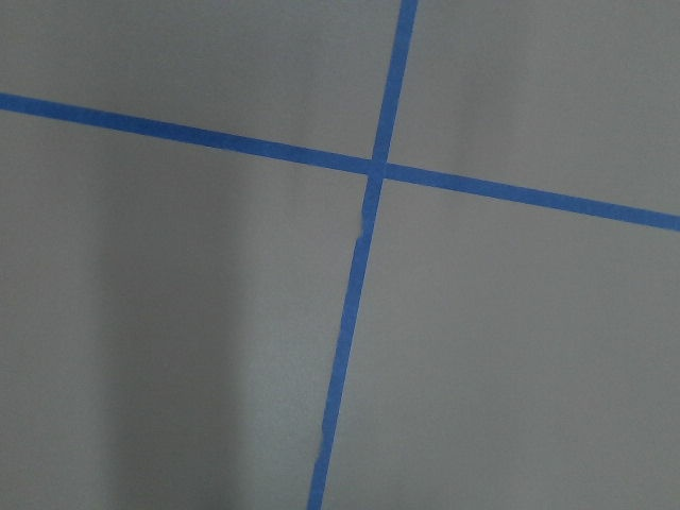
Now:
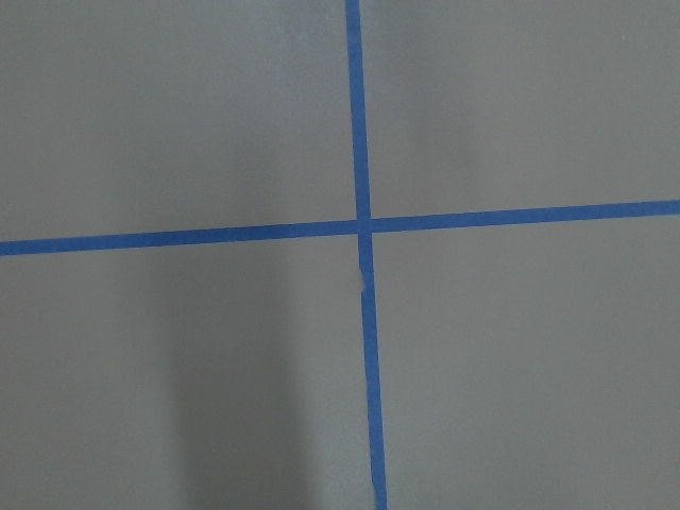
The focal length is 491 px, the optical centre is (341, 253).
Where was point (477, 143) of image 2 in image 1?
[518, 109]
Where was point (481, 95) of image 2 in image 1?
[538, 55]
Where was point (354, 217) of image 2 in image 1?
[368, 156]
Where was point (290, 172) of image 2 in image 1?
[311, 88]
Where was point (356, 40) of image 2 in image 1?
out of view
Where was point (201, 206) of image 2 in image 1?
[202, 102]
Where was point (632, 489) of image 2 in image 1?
[564, 480]
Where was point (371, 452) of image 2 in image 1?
[327, 399]
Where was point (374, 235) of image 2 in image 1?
[385, 181]
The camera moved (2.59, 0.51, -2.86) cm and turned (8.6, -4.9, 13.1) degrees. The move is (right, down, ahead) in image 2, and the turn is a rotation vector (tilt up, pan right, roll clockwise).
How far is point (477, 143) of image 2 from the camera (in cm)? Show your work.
In image 1: (518, 109)
Lens distortion: small
Corrected for the turn = (518, 109) rotated by (-8.6, 4.9, -13.1) degrees = (530, 142)
Shift in x = 530 - 477 = 53 px
Pixels from centre = 530 - 341 = 189 px
Depth = (focal length * move right - pixels from centre * move ahead) / shift = (491 * 2.59 - 189 * (-2.86)) / 53 = (1271.69 - (-540.54)) / 53 = 1812.23 / 53 = 34.2 cm
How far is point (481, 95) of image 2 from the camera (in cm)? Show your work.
In image 1: (538, 55)
Lens distortion: small
Corrected for the turn = (538, 55) rotated by (-8.6, 4.9, -13.1) degrees = (534, 88)
Shift in x = 534 - 481 = 53 px
Pixels from centre = 534 - 341 = 193 px
Depth = (focal length * move right - pixels from centre * move ahead) / shift = (491 * 2.59 - 193 * (-2.86)) / 53 = (1271.69 - (-551.98)) / 53 = 1823.67 / 53 = 34.4 cm
